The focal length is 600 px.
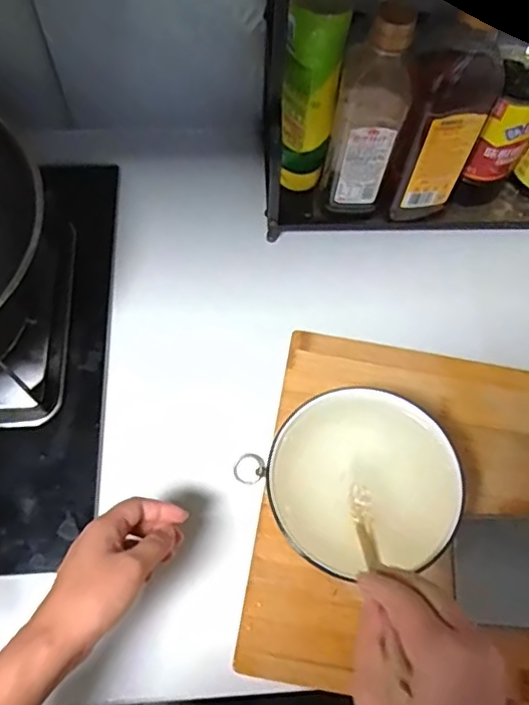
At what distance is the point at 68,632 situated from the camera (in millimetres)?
366

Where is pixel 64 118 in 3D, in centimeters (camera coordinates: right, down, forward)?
(-22.9, -26.9, 68.3)

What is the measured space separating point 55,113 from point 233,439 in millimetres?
420

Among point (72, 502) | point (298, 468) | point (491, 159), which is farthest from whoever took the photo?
point (491, 159)

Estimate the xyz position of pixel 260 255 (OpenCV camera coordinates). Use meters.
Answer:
(-0.004, -0.109, 0.670)

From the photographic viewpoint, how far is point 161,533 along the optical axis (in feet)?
1.46

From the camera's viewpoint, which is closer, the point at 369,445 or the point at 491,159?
the point at 369,445

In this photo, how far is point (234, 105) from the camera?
64.0 centimetres

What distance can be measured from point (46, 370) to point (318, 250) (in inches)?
12.49

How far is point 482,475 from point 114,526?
1.077 feet

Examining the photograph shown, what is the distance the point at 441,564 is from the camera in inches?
20.04

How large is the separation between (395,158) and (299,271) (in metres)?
0.17

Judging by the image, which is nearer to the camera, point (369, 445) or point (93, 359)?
point (369, 445)

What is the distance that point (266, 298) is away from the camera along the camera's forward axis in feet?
2.24

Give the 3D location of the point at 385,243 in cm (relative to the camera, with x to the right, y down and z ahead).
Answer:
(13.9, -12.4, 67.9)

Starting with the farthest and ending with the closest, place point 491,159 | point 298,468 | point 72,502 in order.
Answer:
point 491,159
point 72,502
point 298,468

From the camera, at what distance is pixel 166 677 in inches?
19.91

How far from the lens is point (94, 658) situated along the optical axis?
0.50 meters

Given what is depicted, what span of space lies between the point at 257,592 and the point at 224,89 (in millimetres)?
497

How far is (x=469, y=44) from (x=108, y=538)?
472 mm

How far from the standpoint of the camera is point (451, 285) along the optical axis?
68.8cm

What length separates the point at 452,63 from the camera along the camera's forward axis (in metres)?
0.49

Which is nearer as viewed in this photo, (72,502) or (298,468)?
(298,468)
